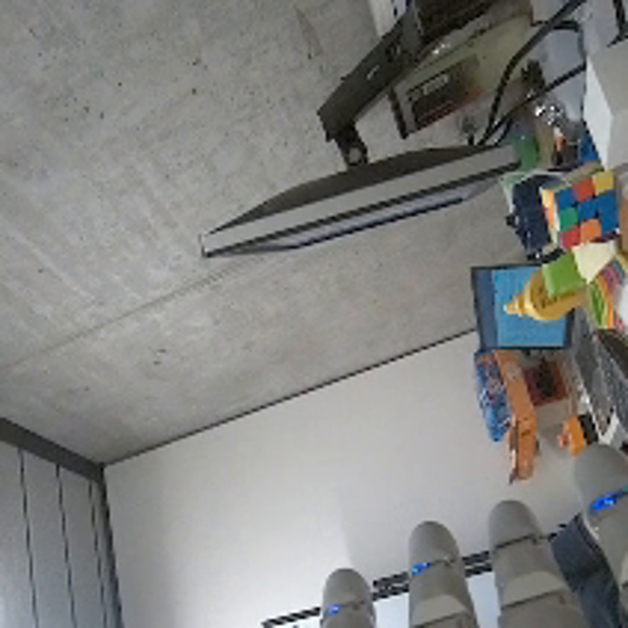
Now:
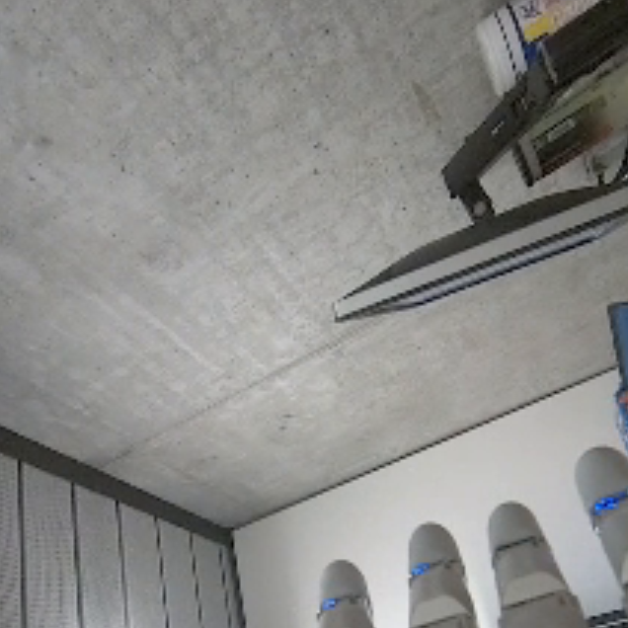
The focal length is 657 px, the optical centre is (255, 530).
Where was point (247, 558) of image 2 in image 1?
[118, 497]
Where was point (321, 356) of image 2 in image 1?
[198, 291]
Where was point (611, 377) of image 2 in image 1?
[472, 338]
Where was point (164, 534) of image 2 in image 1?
[28, 468]
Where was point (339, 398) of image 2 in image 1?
[216, 337]
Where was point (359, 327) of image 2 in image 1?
[237, 264]
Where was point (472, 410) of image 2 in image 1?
[346, 359]
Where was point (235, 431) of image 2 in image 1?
[107, 362]
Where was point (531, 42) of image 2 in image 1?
out of view
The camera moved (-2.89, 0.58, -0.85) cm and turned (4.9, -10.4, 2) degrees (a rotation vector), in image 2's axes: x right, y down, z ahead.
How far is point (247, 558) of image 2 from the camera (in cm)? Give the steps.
Same point in image 1: (118, 497)
Lens distortion: small
Corrected for the turn = (118, 497) rotated by (-4.9, 10.4, -2) degrees = (239, 556)
Shift in x = 239 - 247 = -8 px, too small to triangulate
Estimated depth ~ 265.3 cm
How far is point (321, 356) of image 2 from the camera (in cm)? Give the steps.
Same point in image 1: (198, 291)
Lens distortion: small, but non-square pixels can throw off triangulation
Estimated depth ~ 178.9 cm
